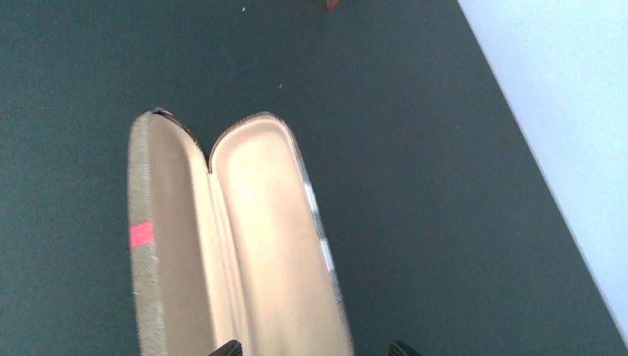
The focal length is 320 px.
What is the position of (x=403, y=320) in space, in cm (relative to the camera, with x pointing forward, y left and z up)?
(24.0, -7.0, -10.6)

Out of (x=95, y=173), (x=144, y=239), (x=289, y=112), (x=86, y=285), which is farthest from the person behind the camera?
(x=289, y=112)

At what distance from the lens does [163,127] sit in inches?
6.52

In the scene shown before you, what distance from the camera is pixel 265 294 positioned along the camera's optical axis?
0.606 ft

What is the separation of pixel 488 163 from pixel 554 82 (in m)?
0.184

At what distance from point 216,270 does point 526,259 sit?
13.14 inches

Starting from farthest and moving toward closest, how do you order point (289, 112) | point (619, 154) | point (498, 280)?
point (619, 154) → point (498, 280) → point (289, 112)

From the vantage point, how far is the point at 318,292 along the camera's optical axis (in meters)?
0.169

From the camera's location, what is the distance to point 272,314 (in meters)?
0.180

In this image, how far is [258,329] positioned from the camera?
18.0cm

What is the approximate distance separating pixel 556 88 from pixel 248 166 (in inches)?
18.42

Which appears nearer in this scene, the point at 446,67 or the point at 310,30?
the point at 310,30

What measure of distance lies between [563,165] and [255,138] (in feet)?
1.485

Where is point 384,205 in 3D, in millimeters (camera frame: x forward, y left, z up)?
(275, -64, -23)

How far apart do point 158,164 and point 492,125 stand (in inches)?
16.76

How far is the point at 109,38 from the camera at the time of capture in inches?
8.36

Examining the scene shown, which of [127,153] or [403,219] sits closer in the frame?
[127,153]

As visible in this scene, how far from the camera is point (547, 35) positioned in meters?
0.452

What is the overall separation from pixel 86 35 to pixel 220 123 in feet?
0.327

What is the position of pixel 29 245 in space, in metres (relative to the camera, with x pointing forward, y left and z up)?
(0.152, 0.135, -0.032)

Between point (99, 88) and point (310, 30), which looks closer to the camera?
point (99, 88)

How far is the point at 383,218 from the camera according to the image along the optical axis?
268 millimetres

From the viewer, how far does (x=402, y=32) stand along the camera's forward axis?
0.407 metres
